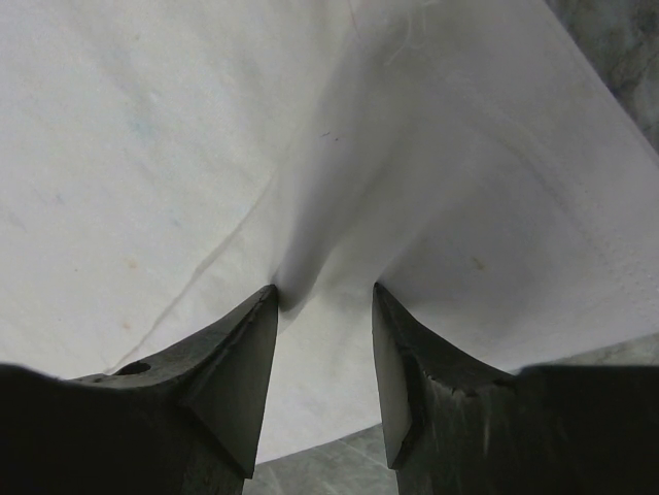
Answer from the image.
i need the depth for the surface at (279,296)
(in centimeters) Around 15.9 centimeters
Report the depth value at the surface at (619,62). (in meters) Around 0.089 meters
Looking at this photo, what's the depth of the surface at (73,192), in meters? Around 0.157 meters
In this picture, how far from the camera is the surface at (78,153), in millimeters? Around 144 millimeters
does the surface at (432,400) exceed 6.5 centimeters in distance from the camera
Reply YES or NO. NO
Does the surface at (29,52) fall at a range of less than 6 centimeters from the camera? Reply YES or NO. NO
